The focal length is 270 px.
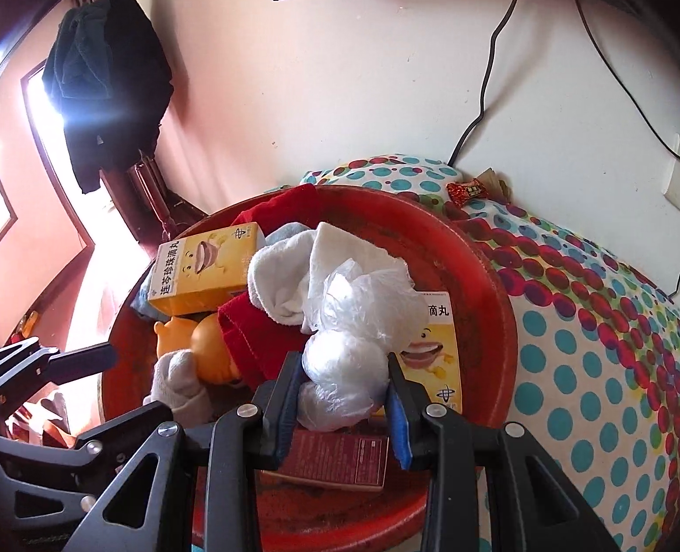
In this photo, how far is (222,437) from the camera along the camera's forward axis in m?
0.058

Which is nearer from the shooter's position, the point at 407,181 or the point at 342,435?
the point at 342,435

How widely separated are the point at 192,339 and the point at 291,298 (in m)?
0.085

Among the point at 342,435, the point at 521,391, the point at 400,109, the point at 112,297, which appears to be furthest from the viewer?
the point at 112,297

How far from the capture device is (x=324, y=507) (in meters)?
0.109

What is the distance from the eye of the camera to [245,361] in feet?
0.448

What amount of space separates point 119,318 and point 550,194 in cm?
49.4

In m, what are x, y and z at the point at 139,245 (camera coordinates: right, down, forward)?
(-1.492, -0.252, 1.594)

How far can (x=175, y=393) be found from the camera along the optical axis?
120mm

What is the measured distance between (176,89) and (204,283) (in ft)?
3.903

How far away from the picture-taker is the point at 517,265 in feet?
0.723

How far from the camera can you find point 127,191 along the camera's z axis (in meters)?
1.558

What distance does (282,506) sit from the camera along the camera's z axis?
0.111 m

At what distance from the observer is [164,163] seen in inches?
63.67

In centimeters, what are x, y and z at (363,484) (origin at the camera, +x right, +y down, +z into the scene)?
(1.1, 9.6, 9.7)

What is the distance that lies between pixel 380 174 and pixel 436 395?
0.271m

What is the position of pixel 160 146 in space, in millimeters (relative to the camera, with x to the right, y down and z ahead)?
(-1272, -945, 1451)

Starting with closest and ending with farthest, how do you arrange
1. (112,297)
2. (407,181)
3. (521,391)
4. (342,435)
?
(342,435)
(521,391)
(407,181)
(112,297)

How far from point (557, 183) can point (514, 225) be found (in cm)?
8.9

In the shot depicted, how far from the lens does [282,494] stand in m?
0.116

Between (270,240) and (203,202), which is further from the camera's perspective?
(203,202)

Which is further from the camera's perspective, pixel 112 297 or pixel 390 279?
pixel 112 297

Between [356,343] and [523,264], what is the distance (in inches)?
8.66
